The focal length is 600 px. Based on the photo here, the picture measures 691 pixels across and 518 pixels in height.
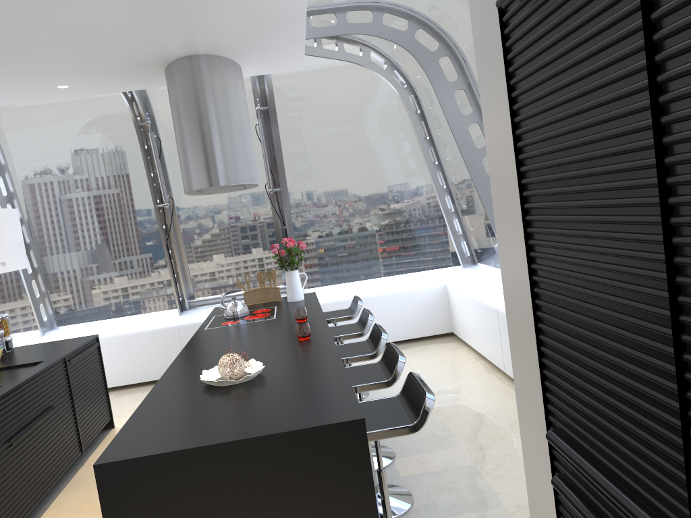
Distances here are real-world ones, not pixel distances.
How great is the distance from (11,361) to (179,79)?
8.14 feet

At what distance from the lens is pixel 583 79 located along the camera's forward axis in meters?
1.14

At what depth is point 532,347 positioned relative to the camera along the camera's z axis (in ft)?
5.33

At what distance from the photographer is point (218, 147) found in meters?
4.42

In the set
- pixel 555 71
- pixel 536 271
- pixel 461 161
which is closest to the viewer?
pixel 555 71

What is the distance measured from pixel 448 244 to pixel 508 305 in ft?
18.3

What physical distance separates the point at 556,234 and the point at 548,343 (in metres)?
0.32

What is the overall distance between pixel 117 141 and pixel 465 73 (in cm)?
373

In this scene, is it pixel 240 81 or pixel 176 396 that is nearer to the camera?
pixel 176 396

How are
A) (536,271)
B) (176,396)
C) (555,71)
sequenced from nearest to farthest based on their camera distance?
(555,71) < (536,271) < (176,396)

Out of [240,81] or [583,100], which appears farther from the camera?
[240,81]

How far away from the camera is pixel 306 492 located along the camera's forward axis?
89.0 inches

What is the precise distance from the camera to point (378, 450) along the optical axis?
2.62 metres

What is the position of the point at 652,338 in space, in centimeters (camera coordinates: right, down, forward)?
(53, 14, 103)

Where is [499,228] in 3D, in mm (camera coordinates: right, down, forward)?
(452, -88, 1755)

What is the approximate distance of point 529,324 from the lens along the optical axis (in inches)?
64.0

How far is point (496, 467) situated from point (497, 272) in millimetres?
3206

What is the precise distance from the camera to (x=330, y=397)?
257 centimetres

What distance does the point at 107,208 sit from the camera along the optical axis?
6.60 m

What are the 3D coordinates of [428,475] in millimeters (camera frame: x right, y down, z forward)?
(499, 1295, 3585)

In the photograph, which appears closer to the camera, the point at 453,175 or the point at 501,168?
the point at 501,168

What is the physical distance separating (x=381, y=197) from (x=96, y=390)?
367 centimetres

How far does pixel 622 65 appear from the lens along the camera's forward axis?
1005mm
